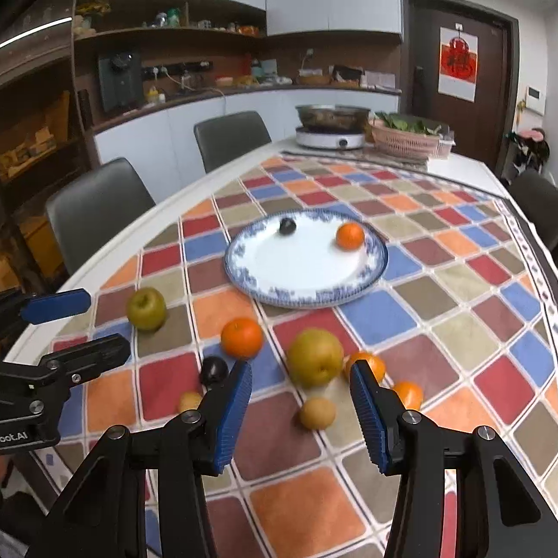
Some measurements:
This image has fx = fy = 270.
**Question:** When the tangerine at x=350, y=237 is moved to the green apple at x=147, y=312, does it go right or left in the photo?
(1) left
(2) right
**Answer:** (1)

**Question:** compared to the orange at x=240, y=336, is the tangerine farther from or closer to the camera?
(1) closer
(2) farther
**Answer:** (2)

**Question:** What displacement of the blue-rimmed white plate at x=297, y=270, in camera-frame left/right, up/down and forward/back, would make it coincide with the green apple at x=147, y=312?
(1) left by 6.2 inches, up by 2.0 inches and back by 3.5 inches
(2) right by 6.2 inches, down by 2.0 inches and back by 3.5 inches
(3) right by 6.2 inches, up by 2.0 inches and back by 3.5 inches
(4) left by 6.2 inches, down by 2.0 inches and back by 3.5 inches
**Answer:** (4)

